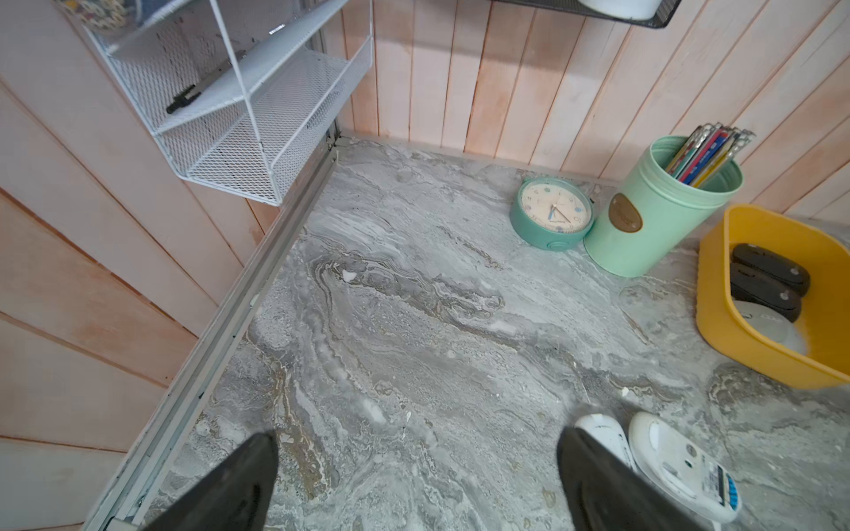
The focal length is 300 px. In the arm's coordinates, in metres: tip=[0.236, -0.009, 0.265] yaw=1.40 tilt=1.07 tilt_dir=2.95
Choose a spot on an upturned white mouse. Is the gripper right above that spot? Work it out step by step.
Upturned white mouse: pixel (685, 463)
Spot straight below the gripper: (407, 473)
Error right in the picture ≈ 0.276 m
Error up in the picture ≈ 0.006 m
Picture right, in the arm's axes = (cos(yaw), sin(yaw)) = (cos(1.40), sin(1.40)) = (0.170, 0.985)
Picture up, in the arm's axes = (-sin(yaw), cos(yaw)) = (-0.985, 0.170)
Move = error right * picture right + error up * picture up = 0.276 * (0.170, 0.985) + 0.006 * (-0.985, 0.170) = (0.041, 0.273) m
Target = tip + move = (0.236, -0.009) + (0.041, 0.273) = (0.277, 0.264) m
Length of the move = sqrt(0.041^2 + 0.273^2) = 0.276 m
Lined up (within 0.02 m)? 0.276 >= 0.02, so no
